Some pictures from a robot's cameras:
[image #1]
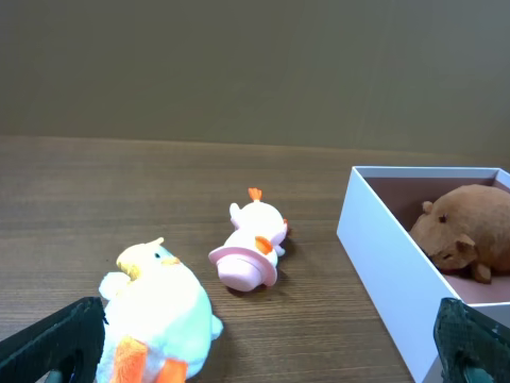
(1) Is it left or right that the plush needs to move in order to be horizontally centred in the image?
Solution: Left.
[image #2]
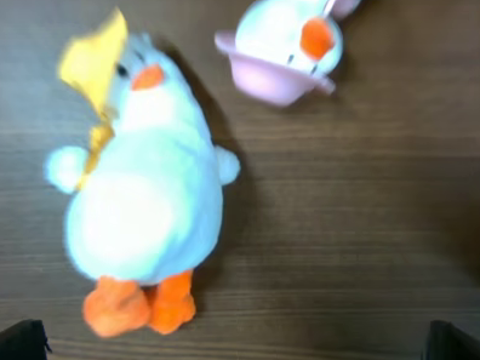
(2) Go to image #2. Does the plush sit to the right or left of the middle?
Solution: Left.
